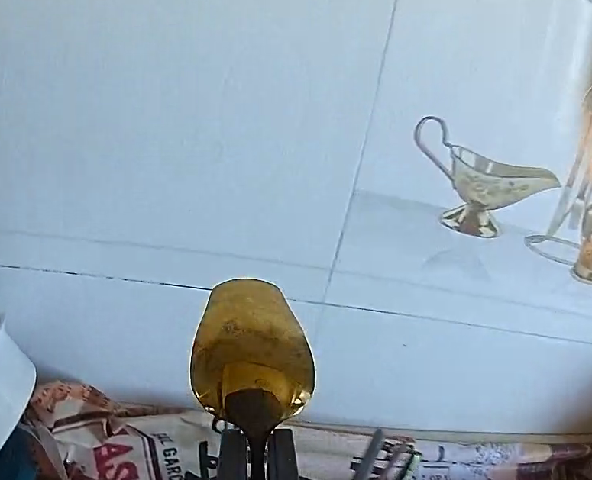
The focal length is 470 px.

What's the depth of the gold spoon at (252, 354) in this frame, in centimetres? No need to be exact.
12
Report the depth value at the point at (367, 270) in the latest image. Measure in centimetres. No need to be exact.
35
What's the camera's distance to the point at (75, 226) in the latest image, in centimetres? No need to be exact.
31
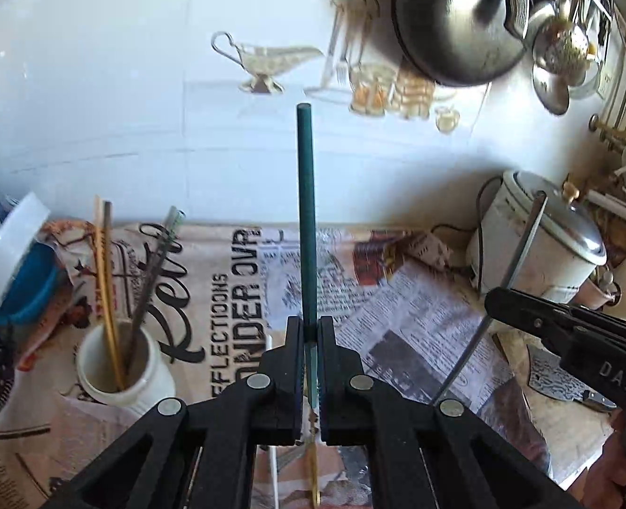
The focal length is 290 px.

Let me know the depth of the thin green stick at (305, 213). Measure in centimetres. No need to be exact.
11
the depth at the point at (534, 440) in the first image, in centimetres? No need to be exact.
43
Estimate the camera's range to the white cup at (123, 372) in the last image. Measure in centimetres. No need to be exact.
23
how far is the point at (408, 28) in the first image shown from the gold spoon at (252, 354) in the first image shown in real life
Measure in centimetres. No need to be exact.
25
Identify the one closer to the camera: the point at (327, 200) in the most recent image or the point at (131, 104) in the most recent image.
point at (131, 104) in the most recent image
